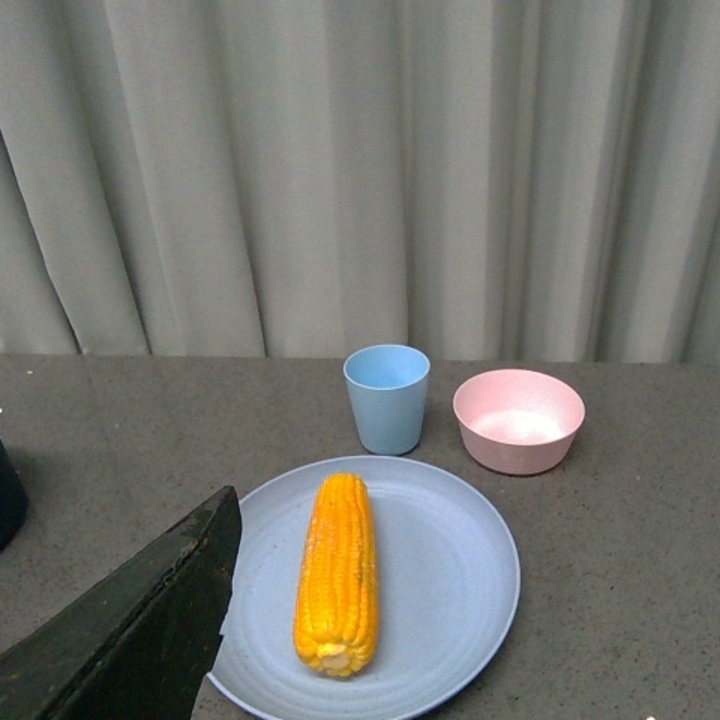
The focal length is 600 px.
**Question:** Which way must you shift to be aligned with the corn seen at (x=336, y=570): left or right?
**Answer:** left

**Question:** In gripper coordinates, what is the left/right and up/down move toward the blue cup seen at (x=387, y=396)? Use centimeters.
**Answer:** 4.1 centimeters to the left and 20.6 centimeters down

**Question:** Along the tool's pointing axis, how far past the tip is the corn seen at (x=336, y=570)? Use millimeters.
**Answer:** 186 millimeters

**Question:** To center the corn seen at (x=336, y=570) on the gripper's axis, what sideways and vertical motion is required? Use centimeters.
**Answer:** 6.4 centimeters to the left and 23.0 centimeters down

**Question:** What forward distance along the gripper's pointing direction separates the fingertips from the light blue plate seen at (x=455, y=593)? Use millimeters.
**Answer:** 205 millimeters

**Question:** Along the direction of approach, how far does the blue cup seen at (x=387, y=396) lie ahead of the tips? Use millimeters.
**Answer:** 350 millimeters

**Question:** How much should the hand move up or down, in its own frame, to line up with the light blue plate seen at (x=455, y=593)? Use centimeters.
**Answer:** 27.4 centimeters down

